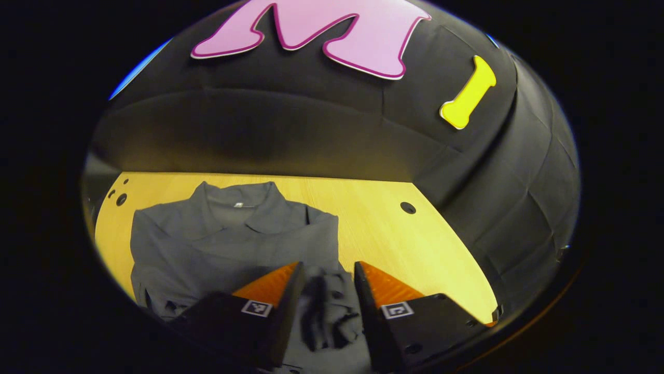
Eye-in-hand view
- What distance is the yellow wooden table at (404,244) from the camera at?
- About 312 millimeters
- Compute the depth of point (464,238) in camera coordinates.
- About 470 millimeters
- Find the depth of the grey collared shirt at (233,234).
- About 236 millimeters
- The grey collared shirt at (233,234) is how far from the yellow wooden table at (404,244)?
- About 332 millimeters
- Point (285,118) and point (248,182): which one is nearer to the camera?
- Point (285,118)
